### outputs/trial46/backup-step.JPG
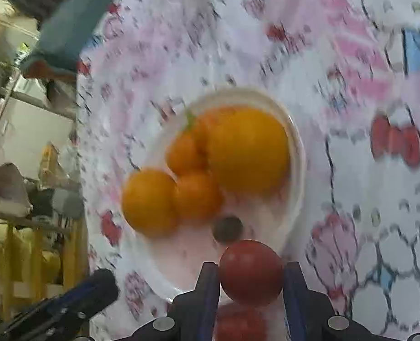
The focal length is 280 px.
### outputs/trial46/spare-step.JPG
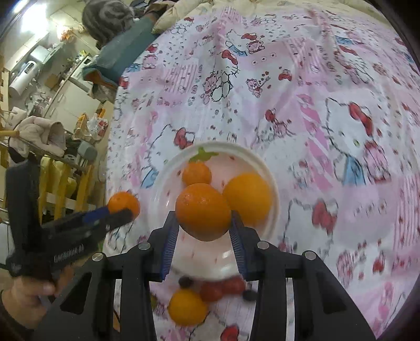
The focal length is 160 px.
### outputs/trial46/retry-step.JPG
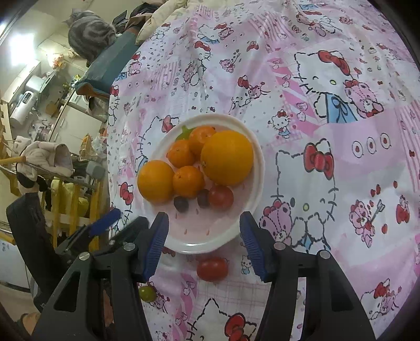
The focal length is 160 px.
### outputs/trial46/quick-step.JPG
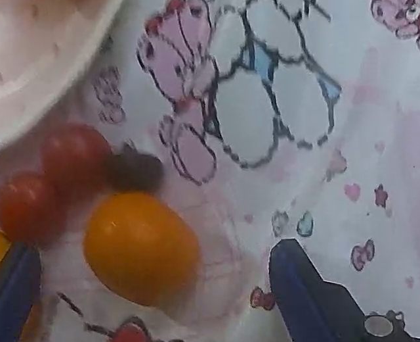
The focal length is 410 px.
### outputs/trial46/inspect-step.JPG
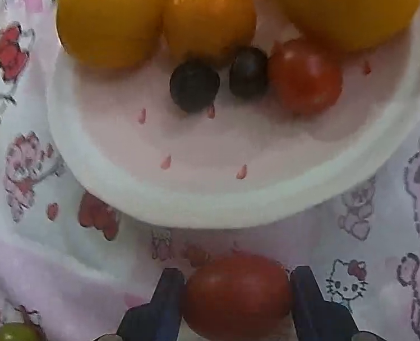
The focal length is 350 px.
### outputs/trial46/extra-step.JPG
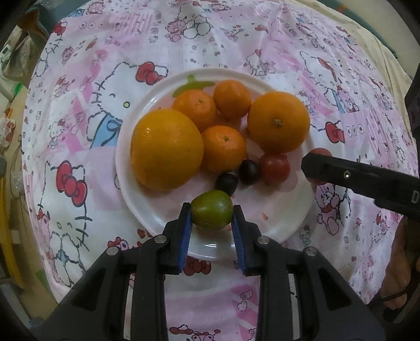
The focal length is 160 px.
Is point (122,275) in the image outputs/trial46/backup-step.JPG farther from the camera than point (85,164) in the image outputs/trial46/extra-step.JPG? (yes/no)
yes

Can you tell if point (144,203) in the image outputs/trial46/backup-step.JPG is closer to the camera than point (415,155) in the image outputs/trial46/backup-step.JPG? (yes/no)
no

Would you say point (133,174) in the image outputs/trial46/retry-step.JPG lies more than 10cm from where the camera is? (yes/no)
yes

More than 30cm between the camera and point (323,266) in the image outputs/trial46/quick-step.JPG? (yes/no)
no

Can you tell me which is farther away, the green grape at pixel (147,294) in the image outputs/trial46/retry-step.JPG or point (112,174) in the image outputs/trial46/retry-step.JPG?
point (112,174) in the image outputs/trial46/retry-step.JPG

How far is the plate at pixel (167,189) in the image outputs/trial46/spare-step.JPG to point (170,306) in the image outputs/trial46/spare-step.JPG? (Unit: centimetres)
19cm

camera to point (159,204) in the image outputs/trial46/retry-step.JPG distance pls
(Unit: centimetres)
25cm

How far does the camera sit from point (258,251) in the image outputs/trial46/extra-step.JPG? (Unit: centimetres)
7cm

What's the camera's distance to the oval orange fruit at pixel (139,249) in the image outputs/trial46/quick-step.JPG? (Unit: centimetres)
13cm

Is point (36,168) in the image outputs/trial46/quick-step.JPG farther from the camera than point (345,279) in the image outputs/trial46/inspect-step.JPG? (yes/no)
yes

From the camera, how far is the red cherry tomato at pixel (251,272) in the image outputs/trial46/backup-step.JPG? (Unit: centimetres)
11cm

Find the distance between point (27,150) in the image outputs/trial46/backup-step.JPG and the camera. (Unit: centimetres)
216cm

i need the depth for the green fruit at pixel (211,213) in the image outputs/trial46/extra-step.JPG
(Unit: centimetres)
10cm

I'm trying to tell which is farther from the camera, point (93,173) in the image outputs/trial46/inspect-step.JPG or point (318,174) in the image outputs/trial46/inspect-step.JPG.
point (93,173) in the image outputs/trial46/inspect-step.JPG

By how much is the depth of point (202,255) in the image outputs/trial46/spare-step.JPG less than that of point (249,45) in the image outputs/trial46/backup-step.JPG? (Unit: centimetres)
6cm

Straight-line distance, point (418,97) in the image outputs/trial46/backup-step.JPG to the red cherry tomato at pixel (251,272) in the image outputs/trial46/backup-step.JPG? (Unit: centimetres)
14cm

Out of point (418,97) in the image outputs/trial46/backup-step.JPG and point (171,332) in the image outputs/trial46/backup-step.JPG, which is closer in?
point (171,332) in the image outputs/trial46/backup-step.JPG

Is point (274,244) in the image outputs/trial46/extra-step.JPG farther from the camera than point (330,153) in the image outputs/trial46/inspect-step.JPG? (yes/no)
no

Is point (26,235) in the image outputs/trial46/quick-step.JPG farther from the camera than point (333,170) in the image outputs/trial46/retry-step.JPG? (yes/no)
yes

